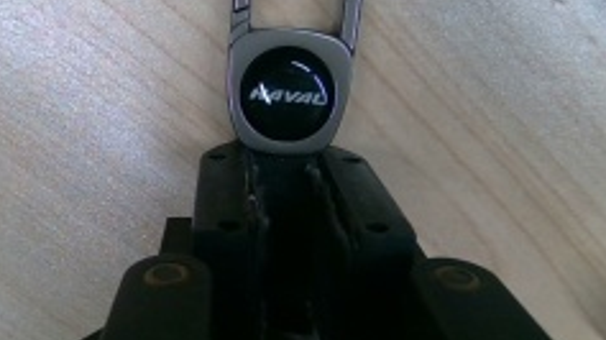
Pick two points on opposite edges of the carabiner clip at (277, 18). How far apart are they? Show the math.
Real size ≈ 2.2 cm
Opposite edges: (231, 14), (356, 25)
Size in the image = √((356 - 231)² + (25 - 14)²) = 125 px
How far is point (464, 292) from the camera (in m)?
0.067
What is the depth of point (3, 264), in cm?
11.4
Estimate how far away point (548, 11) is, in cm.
9.6
